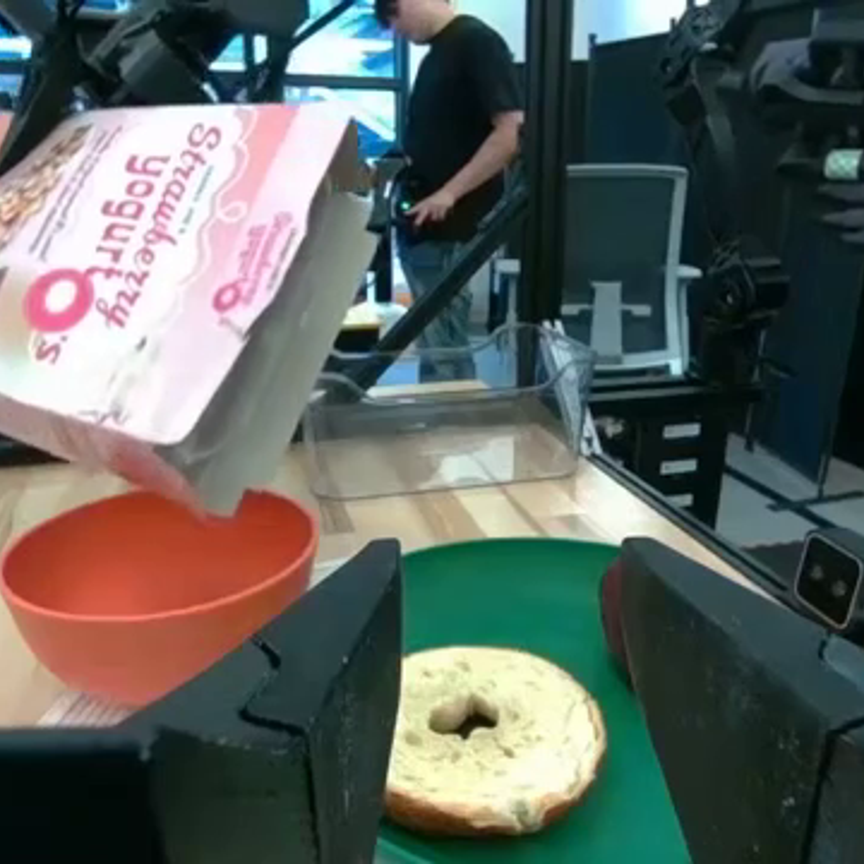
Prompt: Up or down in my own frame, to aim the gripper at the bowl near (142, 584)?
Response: down

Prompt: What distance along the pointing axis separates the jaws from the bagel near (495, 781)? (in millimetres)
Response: 135mm

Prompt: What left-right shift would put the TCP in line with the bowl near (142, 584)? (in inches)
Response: left by 7.0in

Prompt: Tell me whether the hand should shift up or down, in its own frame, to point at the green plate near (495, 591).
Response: down

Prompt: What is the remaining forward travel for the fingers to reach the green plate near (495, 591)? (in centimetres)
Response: 29.6cm

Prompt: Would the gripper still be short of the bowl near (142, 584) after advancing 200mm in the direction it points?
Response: yes

